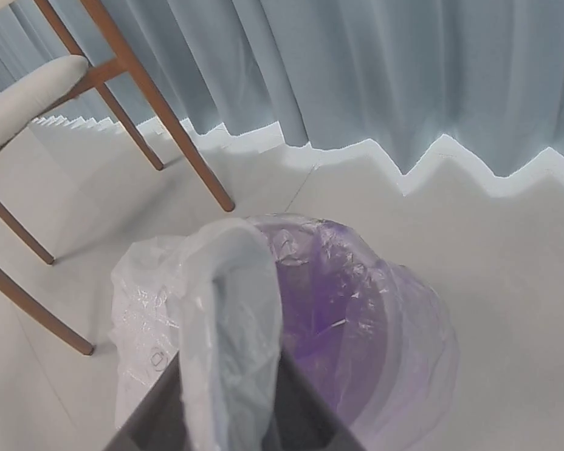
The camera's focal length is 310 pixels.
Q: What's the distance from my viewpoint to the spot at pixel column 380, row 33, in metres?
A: about 0.382 metres
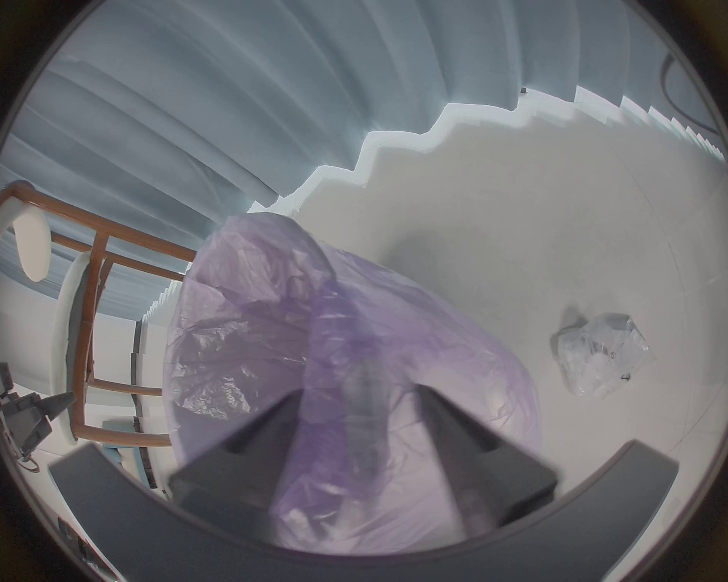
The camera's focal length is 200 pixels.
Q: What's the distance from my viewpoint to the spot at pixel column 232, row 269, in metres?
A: about 0.134 metres
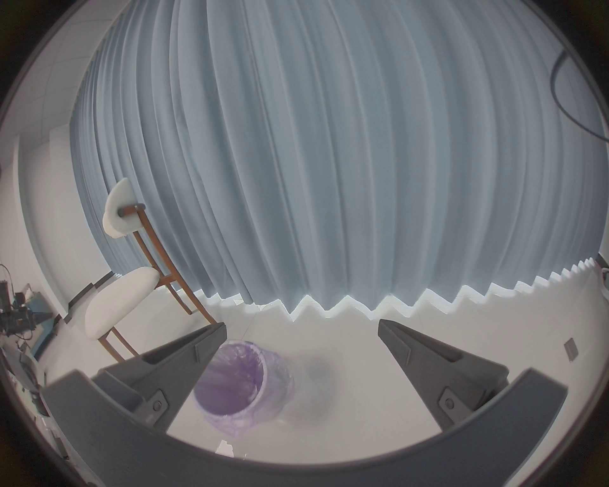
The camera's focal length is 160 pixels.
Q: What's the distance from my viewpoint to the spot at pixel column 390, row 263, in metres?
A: about 0.621 metres
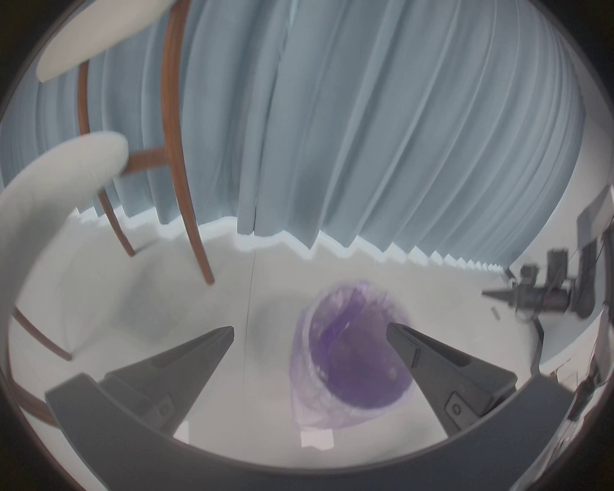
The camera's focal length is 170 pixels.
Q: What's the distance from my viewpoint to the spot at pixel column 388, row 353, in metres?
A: about 0.270 metres
